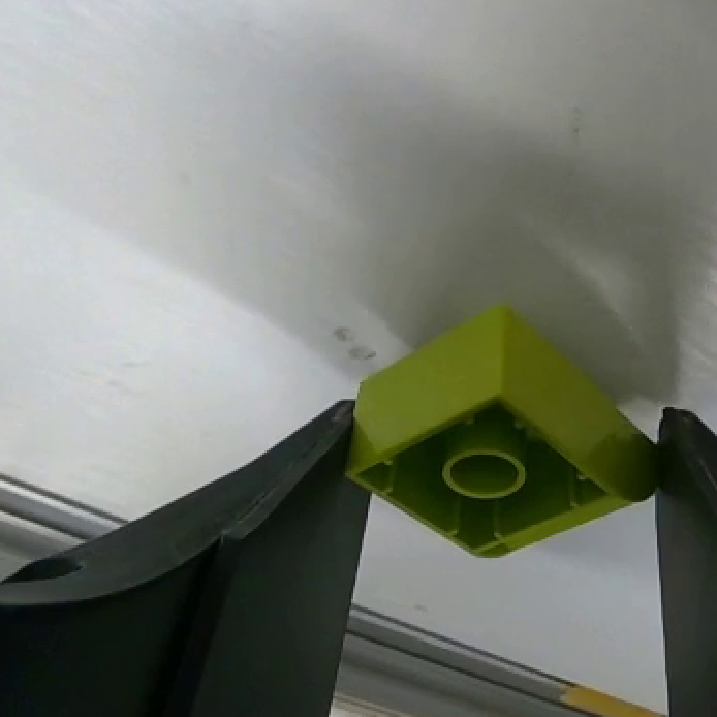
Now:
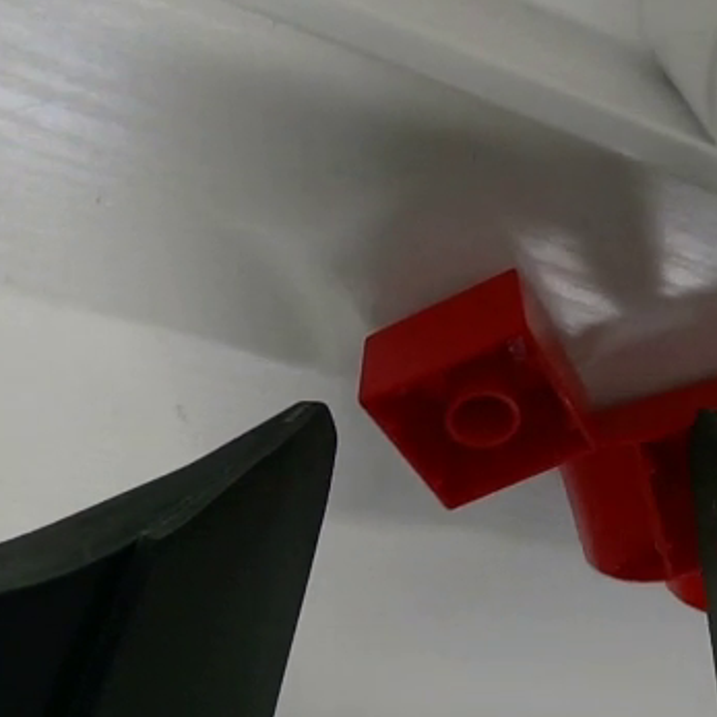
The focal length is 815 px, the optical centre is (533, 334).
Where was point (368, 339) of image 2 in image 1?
out of view
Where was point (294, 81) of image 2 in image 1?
out of view
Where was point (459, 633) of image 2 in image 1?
out of view
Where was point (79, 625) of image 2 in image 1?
on the gripper
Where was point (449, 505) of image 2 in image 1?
out of view
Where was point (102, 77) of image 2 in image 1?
out of view
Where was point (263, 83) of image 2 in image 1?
out of view
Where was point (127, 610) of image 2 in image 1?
on the gripper
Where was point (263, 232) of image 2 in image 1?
out of view
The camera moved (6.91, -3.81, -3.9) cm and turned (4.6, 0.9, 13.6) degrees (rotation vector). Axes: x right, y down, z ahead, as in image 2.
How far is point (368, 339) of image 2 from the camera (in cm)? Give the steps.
In image 1: out of view, so can't triangulate
Estimated depth ≈ 15.2 cm
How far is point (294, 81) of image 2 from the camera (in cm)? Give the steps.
In image 1: out of view, so can't triangulate
Estimated depth ≈ 12.6 cm
